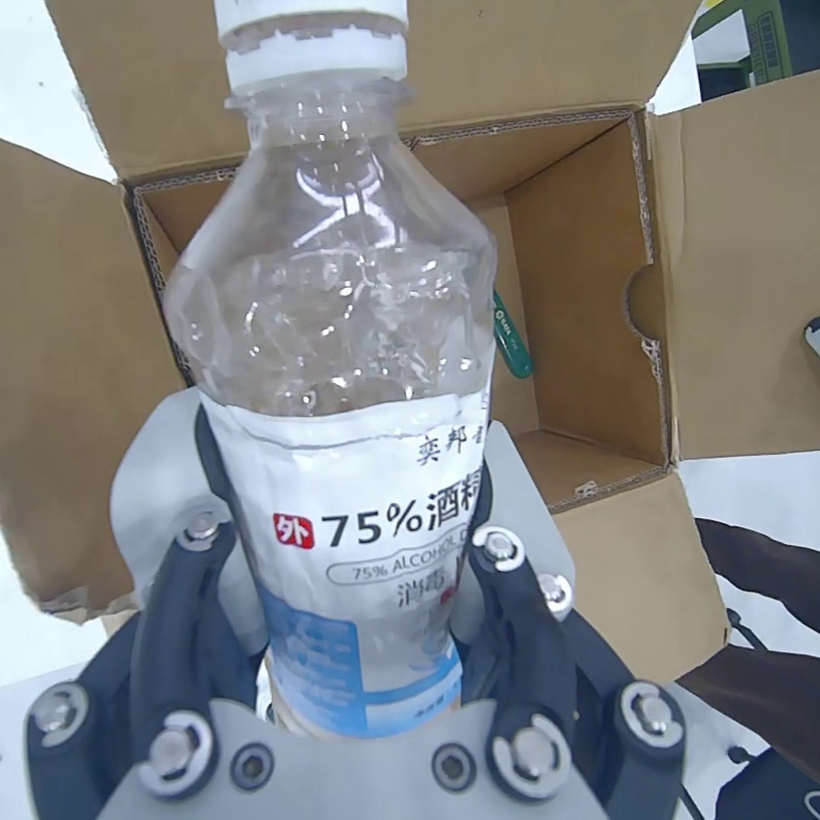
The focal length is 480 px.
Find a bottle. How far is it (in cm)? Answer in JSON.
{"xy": [330, 302], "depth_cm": 7.6}
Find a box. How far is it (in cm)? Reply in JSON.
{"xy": [669, 254], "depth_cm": 28.3}
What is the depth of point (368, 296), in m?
0.076
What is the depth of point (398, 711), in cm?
11.3
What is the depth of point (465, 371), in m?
0.086
